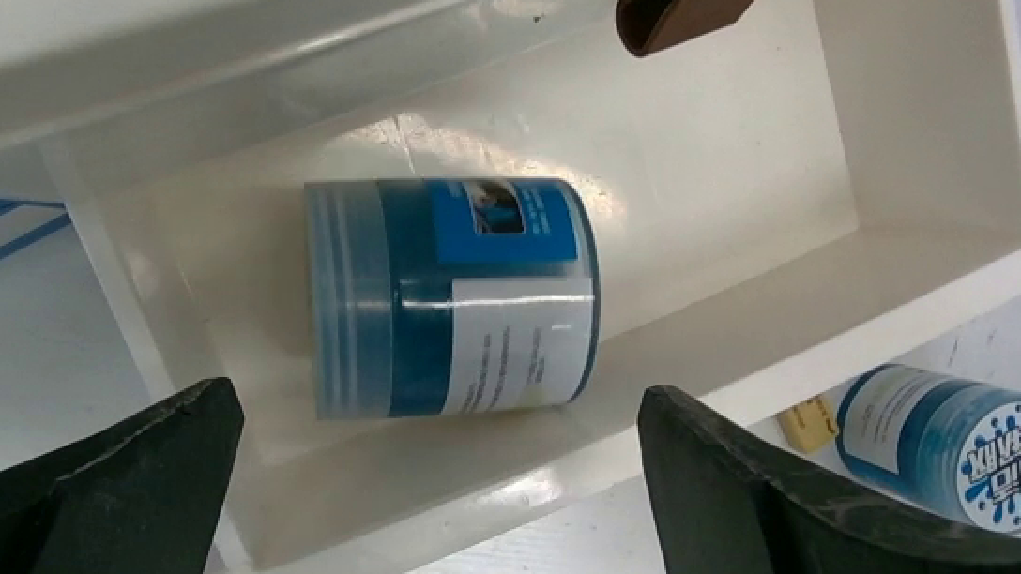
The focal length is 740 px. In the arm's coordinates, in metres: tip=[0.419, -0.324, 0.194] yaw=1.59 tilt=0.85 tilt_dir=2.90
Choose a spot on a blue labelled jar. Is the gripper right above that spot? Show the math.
Blue labelled jar: pixel (453, 286)
Where the gripper would land: (409, 379)
Gap right in the image ≈ 0.010 m
Gap up in the image ≈ 0.023 m
Image right, in the arm's axes = (cos(yaw), sin(yaw)) = (cos(1.59), sin(1.59)) = (-0.019, 1.000)
Image up, in the arm's axes = (-sin(yaw), cos(yaw)) = (-1.000, -0.019)
Move = gap right * image right + gap up * image up = 0.010 * (-0.019, 1.000) + 0.023 * (-1.000, -0.019) = (-0.023, 0.010) m
New position = tip + move = (0.419, -0.324) + (-0.023, 0.010) = (0.396, -0.314) m
Distance to move = sqrt((-0.023)^2 + 0.010^2) = 0.025 m
Lined up (within 0.02 m)? 0.025 >= 0.02, so no
